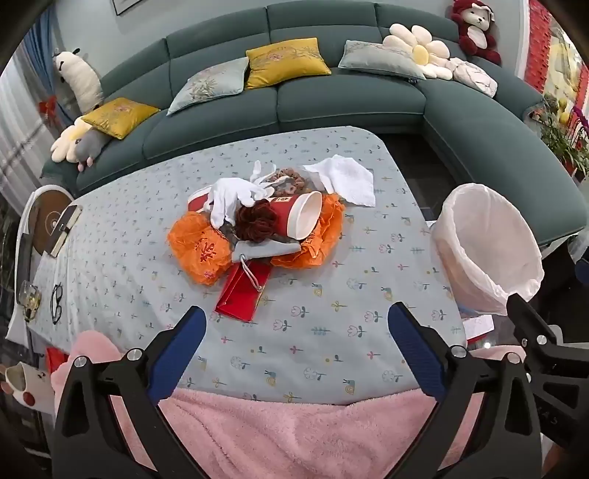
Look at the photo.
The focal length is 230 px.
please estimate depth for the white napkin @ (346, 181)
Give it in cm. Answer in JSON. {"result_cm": 39}
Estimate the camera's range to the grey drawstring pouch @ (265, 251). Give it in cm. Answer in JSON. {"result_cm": 31}
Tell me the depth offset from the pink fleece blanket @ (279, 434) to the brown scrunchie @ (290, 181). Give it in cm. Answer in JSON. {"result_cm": 25}
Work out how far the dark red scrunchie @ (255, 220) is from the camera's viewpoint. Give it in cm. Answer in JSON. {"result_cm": 33}
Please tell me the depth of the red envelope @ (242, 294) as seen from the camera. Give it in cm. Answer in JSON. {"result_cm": 31}
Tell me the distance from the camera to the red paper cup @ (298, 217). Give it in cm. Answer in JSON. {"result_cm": 32}
